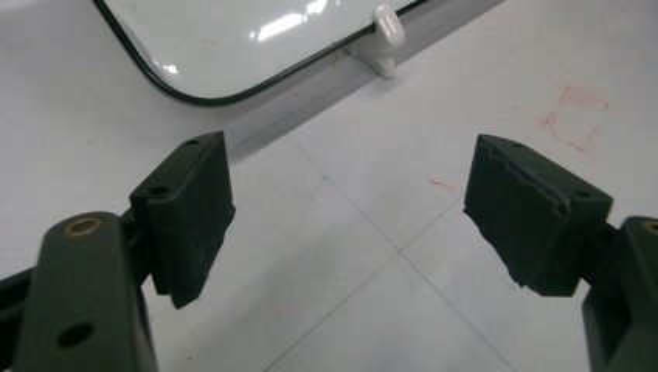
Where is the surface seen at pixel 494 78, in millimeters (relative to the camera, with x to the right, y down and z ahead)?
(100, -66, 203)

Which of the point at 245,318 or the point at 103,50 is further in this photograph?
the point at 103,50

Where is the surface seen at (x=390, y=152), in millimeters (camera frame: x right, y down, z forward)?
(31, -17, 173)

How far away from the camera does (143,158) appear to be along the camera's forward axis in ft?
0.55

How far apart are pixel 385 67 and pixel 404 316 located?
0.14m

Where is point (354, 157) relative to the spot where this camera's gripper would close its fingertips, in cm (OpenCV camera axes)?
(0.8, -1.0, 6.3)

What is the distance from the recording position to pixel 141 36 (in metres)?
0.13

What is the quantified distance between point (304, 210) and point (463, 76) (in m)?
0.13

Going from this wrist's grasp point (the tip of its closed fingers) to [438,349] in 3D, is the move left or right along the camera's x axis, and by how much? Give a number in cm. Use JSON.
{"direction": "right", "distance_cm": 3.7}

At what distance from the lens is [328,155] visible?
0.561 ft

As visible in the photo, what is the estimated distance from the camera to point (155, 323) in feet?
0.42

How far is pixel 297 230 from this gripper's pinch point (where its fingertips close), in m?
0.05

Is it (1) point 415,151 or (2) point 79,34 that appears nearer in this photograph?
(1) point 415,151

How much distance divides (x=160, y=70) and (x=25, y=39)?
15.2 cm

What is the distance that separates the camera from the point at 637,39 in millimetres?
225

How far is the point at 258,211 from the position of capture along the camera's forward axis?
15.4 centimetres

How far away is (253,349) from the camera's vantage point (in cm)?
12.6

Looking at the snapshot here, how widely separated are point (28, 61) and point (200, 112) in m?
0.12

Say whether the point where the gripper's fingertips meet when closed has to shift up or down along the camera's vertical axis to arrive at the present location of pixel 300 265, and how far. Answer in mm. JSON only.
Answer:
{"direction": "down", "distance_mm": 38}

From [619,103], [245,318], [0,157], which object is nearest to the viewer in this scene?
[245,318]

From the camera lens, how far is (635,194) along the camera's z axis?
0.542 ft

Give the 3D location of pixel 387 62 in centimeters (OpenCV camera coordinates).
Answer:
(3.4, -7.2, 19.5)

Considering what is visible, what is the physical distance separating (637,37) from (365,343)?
269 millimetres

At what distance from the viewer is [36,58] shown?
0.671 ft

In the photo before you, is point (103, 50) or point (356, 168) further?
point (103, 50)

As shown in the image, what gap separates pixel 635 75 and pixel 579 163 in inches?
3.51

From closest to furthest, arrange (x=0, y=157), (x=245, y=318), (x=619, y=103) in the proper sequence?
1. (x=245, y=318)
2. (x=0, y=157)
3. (x=619, y=103)
